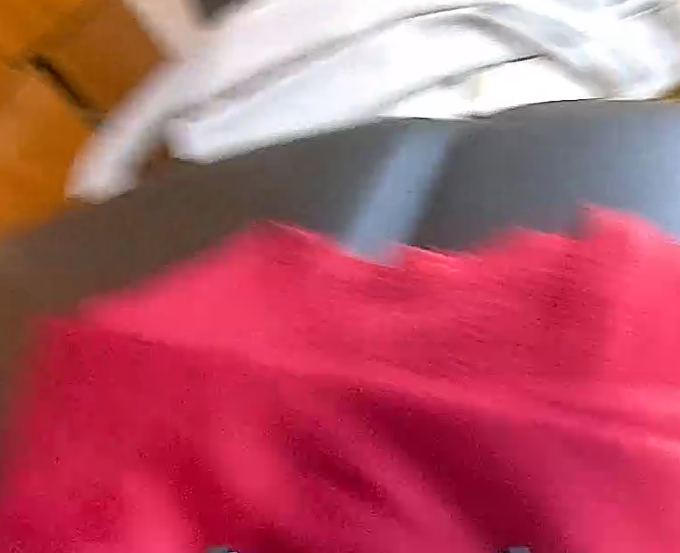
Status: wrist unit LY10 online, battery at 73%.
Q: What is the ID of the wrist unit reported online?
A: The wrist unit's ID is LY10.
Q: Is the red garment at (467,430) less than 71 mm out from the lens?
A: no
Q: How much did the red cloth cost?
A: The photo can't show what the red cloth cost.
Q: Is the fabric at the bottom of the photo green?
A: No, it's pinkish red.
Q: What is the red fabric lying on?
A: The red fabric appears to be lying on a dark grey surface.
